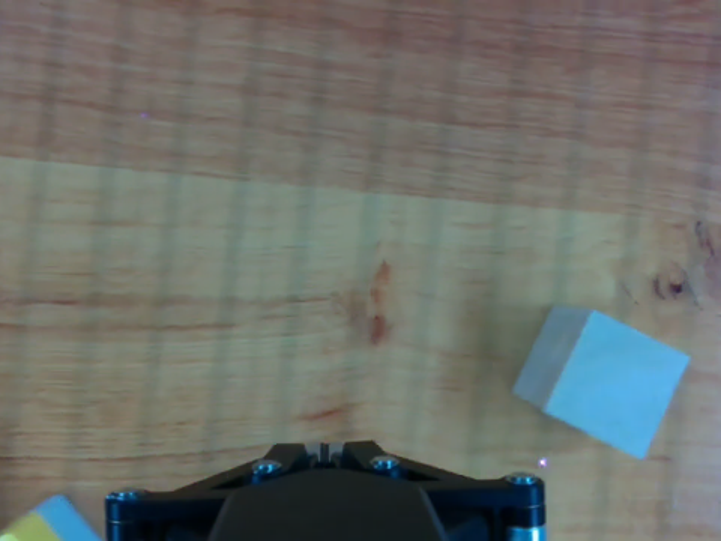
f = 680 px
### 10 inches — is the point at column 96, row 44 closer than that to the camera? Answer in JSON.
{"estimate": false}

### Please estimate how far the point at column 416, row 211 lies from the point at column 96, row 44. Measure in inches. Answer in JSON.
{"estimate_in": 8.5}

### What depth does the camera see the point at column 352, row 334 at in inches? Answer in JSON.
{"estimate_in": 16.1}

